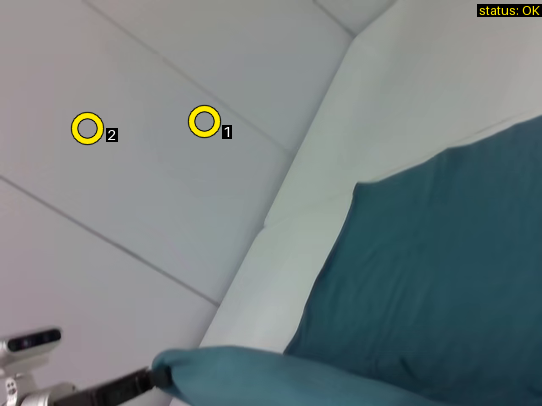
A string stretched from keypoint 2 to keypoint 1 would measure 9.4 inches.
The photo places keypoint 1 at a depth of 43.6 inches.
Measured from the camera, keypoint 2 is 39.2 inches away.
